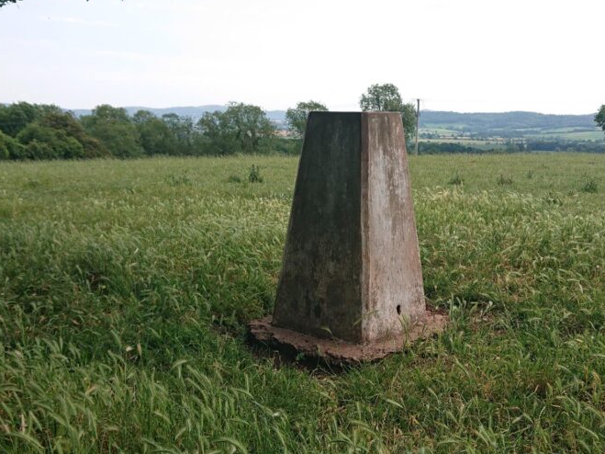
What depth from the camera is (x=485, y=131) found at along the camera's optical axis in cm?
6836

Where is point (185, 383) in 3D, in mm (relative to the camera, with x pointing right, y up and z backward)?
(-750, -1014, -4193)

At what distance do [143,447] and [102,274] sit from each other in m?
3.27

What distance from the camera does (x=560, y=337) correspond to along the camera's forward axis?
15.5ft

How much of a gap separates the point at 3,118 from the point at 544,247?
5504 centimetres

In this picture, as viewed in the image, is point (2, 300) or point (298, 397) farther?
point (2, 300)

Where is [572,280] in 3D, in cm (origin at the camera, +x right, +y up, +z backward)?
(241, -48, -557)

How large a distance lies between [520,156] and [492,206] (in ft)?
57.3

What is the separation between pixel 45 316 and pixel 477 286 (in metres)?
3.69

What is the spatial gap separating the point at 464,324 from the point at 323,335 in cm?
113

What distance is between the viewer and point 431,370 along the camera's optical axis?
4228 millimetres

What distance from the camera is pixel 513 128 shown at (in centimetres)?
7307

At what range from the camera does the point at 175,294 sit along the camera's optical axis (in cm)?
563

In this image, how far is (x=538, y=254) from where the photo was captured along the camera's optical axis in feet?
20.6

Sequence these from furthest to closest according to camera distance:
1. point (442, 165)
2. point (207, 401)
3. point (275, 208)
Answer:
point (442, 165) > point (275, 208) > point (207, 401)

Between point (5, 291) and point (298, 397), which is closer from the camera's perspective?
point (298, 397)

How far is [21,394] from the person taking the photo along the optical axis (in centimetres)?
387

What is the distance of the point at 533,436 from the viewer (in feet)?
11.2

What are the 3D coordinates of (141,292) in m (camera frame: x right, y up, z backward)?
(-1.38, -0.57, -5.66)

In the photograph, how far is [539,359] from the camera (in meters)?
4.16

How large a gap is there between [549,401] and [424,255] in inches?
115

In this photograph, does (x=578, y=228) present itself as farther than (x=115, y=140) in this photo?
No

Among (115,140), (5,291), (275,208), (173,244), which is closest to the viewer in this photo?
(5,291)
